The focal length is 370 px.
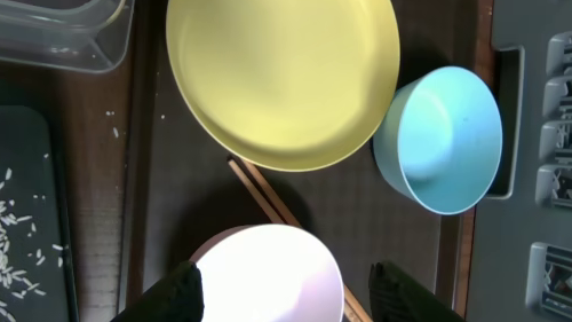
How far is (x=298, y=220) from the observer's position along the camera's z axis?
29.8cm

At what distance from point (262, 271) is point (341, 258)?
0.074 meters

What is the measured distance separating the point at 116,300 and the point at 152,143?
10.6 centimetres

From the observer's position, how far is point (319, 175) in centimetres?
30.4

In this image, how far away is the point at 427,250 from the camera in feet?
1.187

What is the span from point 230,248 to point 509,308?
10.85 inches

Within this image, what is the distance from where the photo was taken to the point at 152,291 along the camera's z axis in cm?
7.4

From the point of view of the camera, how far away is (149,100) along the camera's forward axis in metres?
0.242

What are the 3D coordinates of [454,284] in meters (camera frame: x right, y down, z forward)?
(0.162, 0.119, 0.361)

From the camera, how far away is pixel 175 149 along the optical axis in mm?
252

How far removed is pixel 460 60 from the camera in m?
0.362

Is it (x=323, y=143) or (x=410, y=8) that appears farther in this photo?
(x=410, y=8)

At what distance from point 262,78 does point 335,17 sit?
0.081 meters

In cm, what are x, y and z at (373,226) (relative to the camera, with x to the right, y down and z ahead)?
(7.7, 5.7, 33.1)

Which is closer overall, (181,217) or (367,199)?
(181,217)

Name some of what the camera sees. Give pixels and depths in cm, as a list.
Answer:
- white bowl [270,275]: 28.6 cm

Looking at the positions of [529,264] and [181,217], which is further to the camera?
[529,264]

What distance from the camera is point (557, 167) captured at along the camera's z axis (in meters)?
0.327
